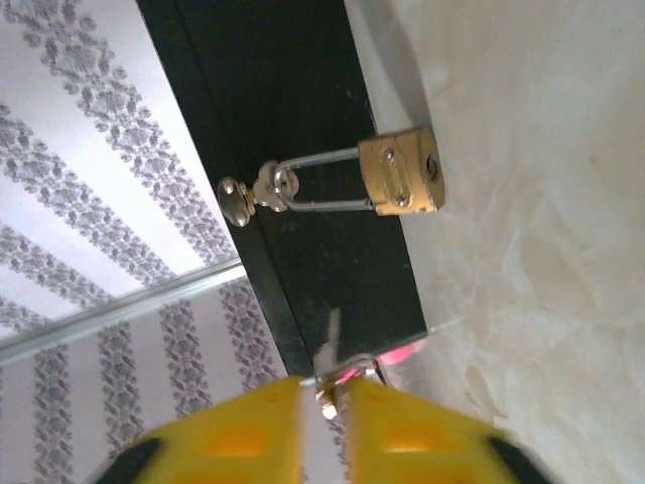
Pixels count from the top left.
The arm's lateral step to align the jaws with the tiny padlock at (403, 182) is 2.8 centimeters right.
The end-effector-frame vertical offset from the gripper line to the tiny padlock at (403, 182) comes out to 3.2 centimeters up.
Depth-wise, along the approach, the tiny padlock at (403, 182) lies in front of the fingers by 6.6 centimeters.
